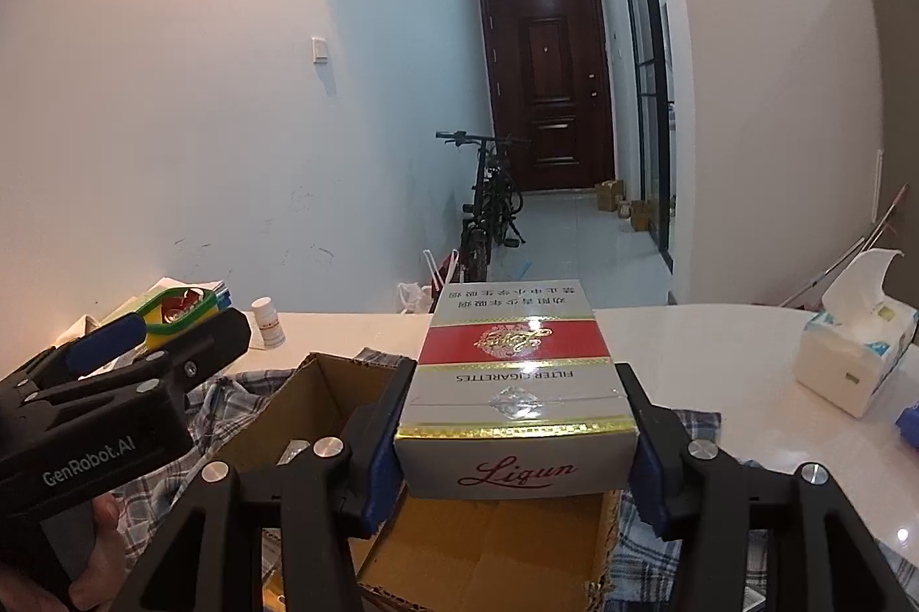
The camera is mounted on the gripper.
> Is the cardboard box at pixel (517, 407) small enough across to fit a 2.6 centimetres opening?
nope
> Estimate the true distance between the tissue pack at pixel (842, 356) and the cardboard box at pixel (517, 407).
33 centimetres
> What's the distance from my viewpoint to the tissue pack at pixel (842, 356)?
25 centimetres
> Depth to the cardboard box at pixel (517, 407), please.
9 centimetres
